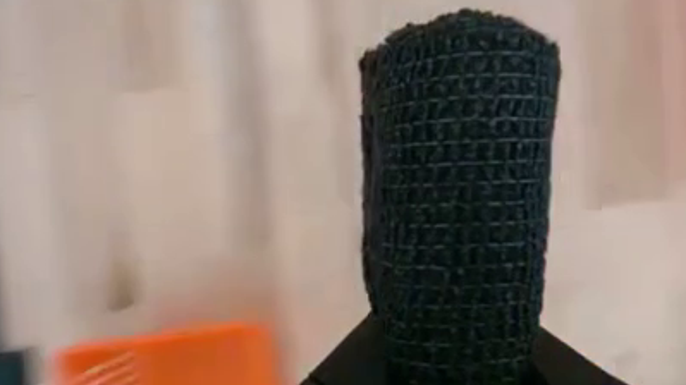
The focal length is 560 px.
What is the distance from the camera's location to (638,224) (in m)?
0.30

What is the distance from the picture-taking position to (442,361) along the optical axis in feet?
0.24

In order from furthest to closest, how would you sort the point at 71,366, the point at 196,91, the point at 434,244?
the point at 196,91, the point at 71,366, the point at 434,244

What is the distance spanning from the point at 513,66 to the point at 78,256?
338mm

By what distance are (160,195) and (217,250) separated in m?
0.05

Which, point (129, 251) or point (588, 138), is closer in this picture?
point (588, 138)

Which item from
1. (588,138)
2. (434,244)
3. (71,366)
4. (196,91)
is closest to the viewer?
(434,244)

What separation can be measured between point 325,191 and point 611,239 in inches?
6.61

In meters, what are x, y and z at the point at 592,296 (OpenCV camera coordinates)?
(0.144, 0.060, 0.307)

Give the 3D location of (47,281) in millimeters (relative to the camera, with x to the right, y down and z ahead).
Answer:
(-182, 55, 352)

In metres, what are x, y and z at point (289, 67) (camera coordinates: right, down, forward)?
(-0.030, -0.073, 0.338)

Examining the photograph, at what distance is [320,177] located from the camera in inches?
13.09

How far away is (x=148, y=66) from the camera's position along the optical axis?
0.35 m

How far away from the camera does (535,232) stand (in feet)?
0.24

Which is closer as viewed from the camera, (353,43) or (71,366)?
(71,366)

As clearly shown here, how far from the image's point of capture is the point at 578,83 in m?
0.31

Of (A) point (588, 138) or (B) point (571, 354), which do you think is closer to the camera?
(B) point (571, 354)

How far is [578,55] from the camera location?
31.4cm

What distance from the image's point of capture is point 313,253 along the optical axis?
33.1 centimetres

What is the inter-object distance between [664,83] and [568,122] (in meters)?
0.06

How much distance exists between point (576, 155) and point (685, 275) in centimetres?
9.3

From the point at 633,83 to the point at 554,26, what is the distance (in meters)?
0.06

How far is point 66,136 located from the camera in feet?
1.17
